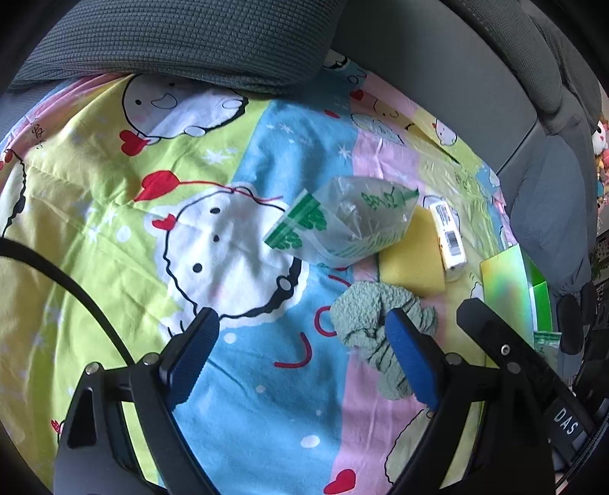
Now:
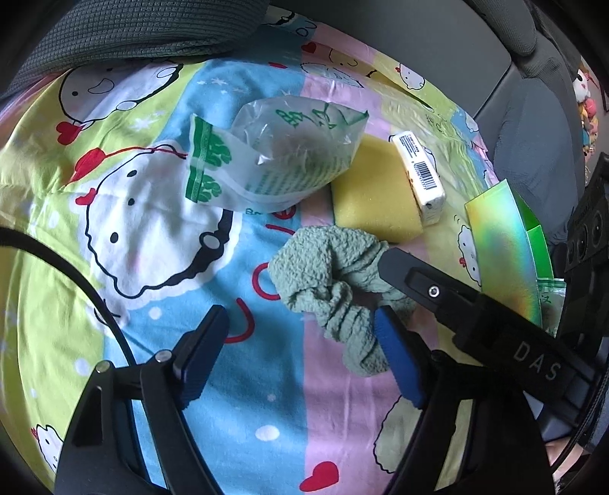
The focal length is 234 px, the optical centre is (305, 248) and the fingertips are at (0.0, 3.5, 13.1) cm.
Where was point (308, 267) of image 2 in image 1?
[363, 313]
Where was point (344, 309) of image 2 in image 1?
[386, 346]
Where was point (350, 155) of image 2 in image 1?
[404, 230]
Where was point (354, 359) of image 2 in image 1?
[391, 384]
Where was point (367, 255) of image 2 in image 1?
[404, 307]
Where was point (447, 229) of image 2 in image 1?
[464, 285]
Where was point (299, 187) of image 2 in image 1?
[365, 253]
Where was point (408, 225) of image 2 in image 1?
[435, 284]
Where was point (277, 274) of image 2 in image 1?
[338, 315]
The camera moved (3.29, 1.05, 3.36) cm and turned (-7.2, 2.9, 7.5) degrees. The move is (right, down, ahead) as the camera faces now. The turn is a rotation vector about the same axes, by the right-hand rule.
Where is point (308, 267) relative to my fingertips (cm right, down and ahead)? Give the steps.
Match in image 1: (363, 313)
Lens distortion: small
Without the rotation = (363, 313) rotated by (7.2, -2.9, -7.5) degrees = (355, 275)
Shift in x = 355 - 308 = 47 px
Pixels from centre = 355 - 305 = 50 px
Depth = (focal length · move right - pixels from centre · move ahead) / shift = (234 · 3.29 - 50 · 3.36) / 47 = (769.86 - 168) / 47 = 601.86 / 47 = 12.8 cm
Right of the camera = (x - centre x) · depth / focal length = (308 - 305) · 12.8 / 234 = 0.2 cm
Down from the camera = (y - centre y) · depth / focal length = (267 - 248) · 12.8 / 234 = 1.0 cm
Offset = (right, down, depth) - fingertips = (0.2, 1.0, 12.8) - (0.0, 3.5, 13.1) = (0.2, -2.5, -0.3) cm
Would the fingertips close on that exact spot? no
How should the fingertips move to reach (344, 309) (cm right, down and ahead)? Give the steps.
Match in image 1: (386, 346)
Lens distortion: too large to triangulate
Estimated depth ≈ 11.3 cm
Right of the camera = (x - centre x) · depth / focal length = (344 - 305) · 11.3 / 234 = 1.9 cm
Down from the camera = (y - centre y) · depth / focal length = (309 - 248) · 11.3 / 234 = 2.9 cm
Offset = (right, down, depth) - fingertips = (1.9, 2.9, 11.3) - (0.0, 3.5, 13.1) = (1.9, -0.6, -1.8) cm
Would the fingertips close on that exact spot? yes
